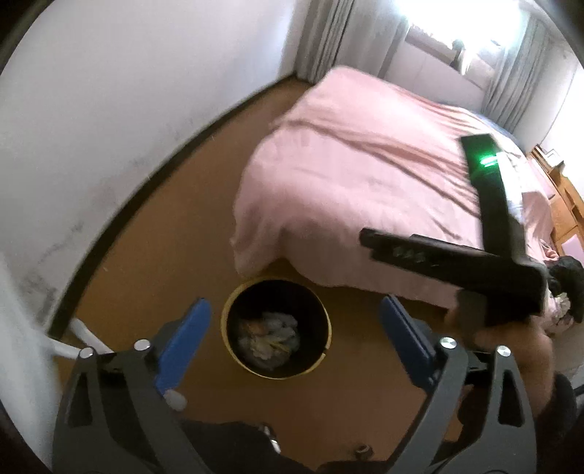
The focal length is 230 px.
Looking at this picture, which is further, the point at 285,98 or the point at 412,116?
the point at 285,98

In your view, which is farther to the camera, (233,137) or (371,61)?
(371,61)

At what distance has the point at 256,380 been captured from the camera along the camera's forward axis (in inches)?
22.84

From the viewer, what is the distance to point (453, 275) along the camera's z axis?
0.11 m

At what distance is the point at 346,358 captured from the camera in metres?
0.67

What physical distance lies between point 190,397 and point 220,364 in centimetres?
15.8

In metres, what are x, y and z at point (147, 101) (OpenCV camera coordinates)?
(-0.564, -0.527, 0.617)

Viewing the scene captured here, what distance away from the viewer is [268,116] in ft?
4.91

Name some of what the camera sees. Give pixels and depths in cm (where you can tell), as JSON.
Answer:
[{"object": "white wall", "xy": [110, 109]}, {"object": "round black waste bin", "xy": [234, 310], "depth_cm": 49.6}]

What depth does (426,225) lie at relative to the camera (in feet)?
1.62

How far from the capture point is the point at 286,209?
42.0 cm

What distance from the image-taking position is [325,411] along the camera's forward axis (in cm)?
55.2

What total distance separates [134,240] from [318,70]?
2.58 metres

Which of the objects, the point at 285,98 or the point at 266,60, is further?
the point at 285,98

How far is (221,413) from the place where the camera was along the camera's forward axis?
49.5cm

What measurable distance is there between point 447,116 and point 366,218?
1743 mm

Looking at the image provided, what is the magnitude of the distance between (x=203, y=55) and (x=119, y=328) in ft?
4.01

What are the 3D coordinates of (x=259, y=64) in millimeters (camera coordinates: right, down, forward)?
(-255, -1330, 1339)
